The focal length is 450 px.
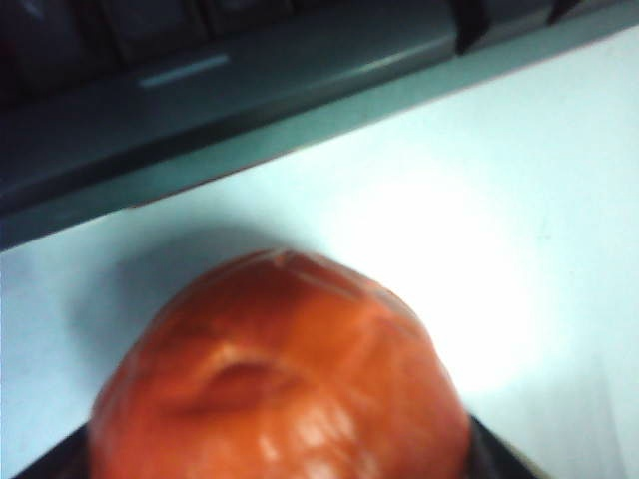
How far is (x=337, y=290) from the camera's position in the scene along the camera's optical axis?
0.267ft

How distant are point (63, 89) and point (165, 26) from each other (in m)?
0.022

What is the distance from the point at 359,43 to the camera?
0.307 feet

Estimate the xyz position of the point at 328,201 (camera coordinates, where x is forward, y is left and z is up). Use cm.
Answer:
(13.1, 0.0, 1.1)

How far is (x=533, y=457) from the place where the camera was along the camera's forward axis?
0.153 m

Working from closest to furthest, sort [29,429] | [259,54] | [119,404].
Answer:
1. [119,404]
2. [259,54]
3. [29,429]

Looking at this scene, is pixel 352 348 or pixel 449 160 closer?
pixel 352 348

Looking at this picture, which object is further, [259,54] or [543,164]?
[543,164]

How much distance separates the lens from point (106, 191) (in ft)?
0.326

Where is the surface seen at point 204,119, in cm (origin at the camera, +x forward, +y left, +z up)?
(9.1, 2.5, 2.4)

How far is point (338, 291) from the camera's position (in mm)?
81

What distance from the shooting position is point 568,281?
0.148 m

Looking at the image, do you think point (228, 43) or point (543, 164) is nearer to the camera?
point (228, 43)

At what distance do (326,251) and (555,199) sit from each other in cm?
7.5

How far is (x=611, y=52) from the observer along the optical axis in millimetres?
141

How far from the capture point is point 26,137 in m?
0.085

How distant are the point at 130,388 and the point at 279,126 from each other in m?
0.062

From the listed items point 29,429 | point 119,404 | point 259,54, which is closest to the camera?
point 119,404

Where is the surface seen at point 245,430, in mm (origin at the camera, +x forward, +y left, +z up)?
(63, 12, -27)

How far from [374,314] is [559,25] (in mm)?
83

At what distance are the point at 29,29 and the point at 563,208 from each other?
0.146 meters

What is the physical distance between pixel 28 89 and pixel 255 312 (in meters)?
0.059

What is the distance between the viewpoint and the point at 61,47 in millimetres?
83
